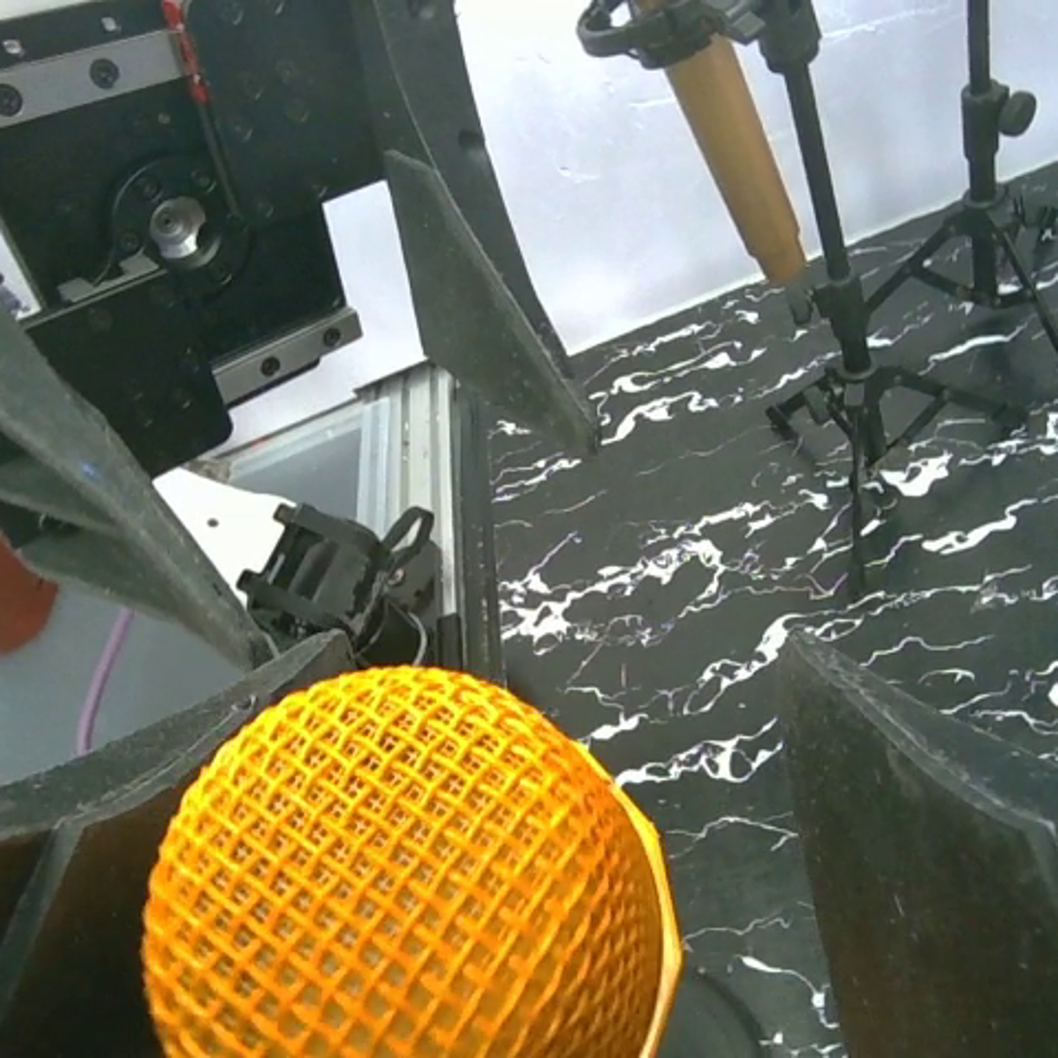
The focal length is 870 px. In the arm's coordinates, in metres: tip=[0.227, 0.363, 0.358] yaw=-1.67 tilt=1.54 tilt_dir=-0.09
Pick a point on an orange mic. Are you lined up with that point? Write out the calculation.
Orange mic: at (400, 871)
Spot straight below the gripper: (846, 1011)
Offset right in the picture ≈ 0.006 m (measured parallel to the ground, though from here the point appears left of the landing spot)
Offset up in the picture ≈ -0.054 m (measured parallel to the ground, though from here the point appears above the landing spot)
Picture right, in the arm's axes = (cos(yaw), sin(yaw)) = (cos(-1.67), sin(-1.67)) = (-0.099, -0.995)
Picture up, in the arm's axes = (-sin(yaw), cos(yaw)) = (0.995, -0.099)
Move = offset right × picture right + offset up × picture up = 0.006 × (-0.099, -0.995) + (-0.054) × (0.995, -0.099) = (-0.054, -0.001) m
Goal = tip + move = (0.227, 0.363) + (-0.054, -0.001) = (0.173, 0.362) m
Length of the move = √((-0.054)² + (-0.001)²) = 0.054 m
Lined up (within 0.02 m)? 0.054 ≥ 0.02, so no
